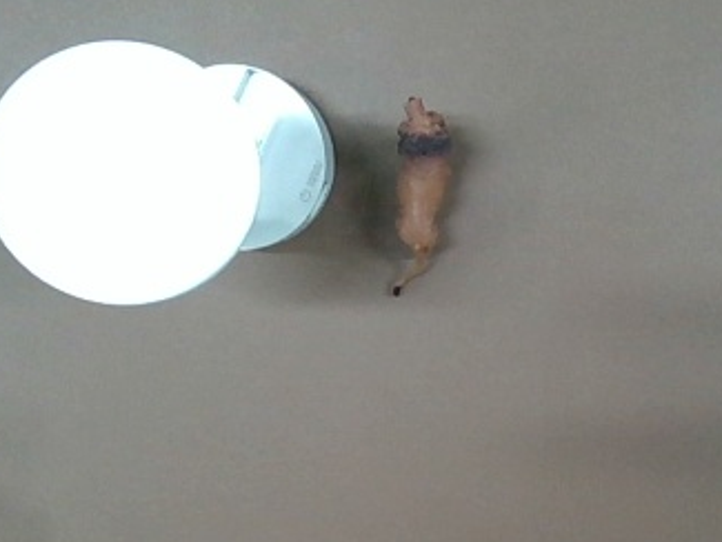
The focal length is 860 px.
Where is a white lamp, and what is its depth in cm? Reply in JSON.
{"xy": [138, 165], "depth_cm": 37.2}
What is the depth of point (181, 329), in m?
0.612
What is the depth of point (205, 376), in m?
0.619
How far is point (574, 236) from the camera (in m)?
0.601
